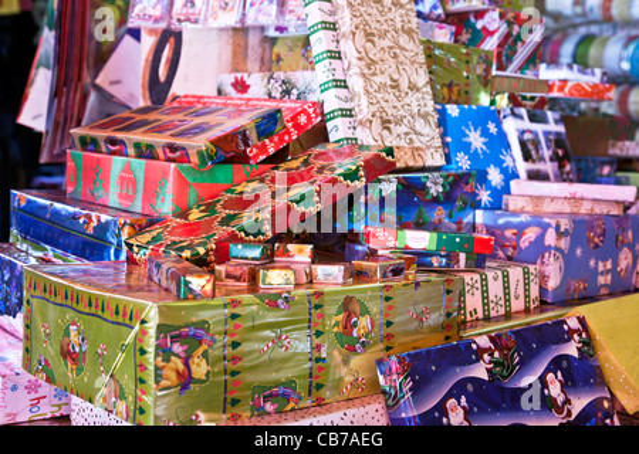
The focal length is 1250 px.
Q: Which would the camera see as farther away: the green gift box at x=219, y=339 or pixel x=506, y=239?
A: pixel x=506, y=239
Q: Depth reading at pixel x=517, y=243 in m?
A: 1.69 m
Q: What distance separates pixel x=210, y=6 from the camera in m?
A: 1.91 m
Q: I'd like the distance from the camera to pixel x=605, y=263. Report lengths in m.
A: 1.76 m
